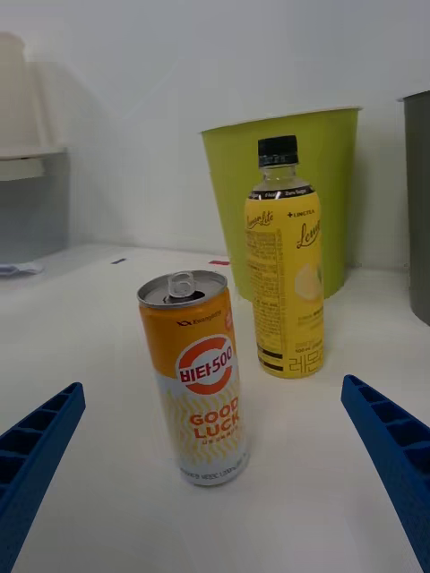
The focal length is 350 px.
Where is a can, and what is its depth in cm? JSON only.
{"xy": [200, 376], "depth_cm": 19.5}
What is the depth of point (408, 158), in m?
0.345
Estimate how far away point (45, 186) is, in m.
1.009
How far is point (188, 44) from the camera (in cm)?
58.4
